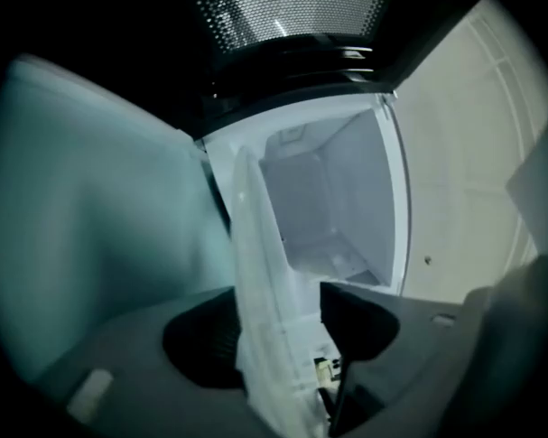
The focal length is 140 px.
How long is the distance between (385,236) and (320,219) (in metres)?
0.220

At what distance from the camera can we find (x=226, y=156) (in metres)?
0.127

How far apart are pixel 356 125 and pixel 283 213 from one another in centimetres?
28.1

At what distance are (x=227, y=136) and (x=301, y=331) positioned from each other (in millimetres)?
306

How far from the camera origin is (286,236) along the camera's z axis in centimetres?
40.1

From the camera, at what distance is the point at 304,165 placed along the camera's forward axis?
0.364 metres

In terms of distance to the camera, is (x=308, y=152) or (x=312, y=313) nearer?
(x=312, y=313)

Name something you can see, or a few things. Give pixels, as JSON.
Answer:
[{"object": "clear glass turntable plate", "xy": [259, 287]}]

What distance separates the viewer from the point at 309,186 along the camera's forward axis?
374 mm

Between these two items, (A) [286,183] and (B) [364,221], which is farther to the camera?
(A) [286,183]

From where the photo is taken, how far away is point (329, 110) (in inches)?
4.62

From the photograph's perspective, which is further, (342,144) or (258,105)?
(342,144)

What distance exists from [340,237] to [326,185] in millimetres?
151

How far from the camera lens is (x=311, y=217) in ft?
1.266

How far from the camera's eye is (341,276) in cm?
25.2

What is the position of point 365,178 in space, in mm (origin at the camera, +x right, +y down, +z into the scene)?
(141, -63, 183)

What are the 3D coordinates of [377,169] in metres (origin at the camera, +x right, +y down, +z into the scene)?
(0.135, -0.065, 0.146)

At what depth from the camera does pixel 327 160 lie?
31.6cm
